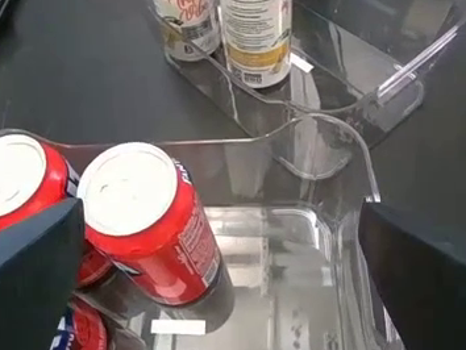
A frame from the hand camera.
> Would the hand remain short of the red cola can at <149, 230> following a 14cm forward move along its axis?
No
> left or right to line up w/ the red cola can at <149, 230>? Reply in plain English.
In this image, the red cola can at <149, 230> sits on the gripper's left.
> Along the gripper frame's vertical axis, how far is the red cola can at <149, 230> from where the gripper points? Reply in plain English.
The gripper's vertical error to the red cola can at <149, 230>, expressed in its own frame, is 5.5cm down.
